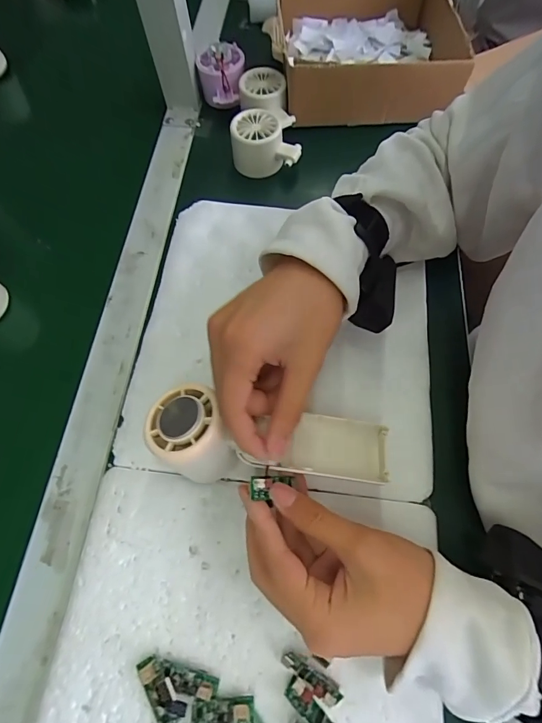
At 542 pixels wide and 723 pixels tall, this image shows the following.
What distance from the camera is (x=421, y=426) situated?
0.32 m

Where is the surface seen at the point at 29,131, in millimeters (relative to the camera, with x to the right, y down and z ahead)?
(-375, -358, 610)

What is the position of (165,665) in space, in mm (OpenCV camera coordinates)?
(-66, 191, 265)

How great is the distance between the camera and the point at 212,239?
15.70 inches

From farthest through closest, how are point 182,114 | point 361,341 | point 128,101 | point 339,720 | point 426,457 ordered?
point 128,101, point 182,114, point 361,341, point 426,457, point 339,720

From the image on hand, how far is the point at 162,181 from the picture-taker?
0.43m

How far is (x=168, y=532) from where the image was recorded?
0.981 feet

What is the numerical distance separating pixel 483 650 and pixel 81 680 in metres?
0.24

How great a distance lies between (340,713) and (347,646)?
2.87 inches

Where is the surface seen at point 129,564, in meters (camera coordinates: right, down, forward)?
(-0.099, 0.142, 0.292)

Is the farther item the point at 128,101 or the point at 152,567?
the point at 128,101

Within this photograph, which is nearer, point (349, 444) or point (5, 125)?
point (349, 444)

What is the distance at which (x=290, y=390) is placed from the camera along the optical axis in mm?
251

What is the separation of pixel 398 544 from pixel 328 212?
0.695ft

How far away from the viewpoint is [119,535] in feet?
0.98

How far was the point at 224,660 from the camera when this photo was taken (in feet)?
0.88

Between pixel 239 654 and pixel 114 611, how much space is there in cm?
8.9

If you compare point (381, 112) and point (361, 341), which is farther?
point (381, 112)

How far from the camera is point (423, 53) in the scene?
0.50 m

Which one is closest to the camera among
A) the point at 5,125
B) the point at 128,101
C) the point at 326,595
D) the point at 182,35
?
the point at 326,595

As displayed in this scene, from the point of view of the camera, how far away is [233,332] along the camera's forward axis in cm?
22.8

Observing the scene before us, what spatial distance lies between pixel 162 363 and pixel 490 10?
86.6 centimetres

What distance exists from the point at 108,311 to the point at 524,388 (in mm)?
346
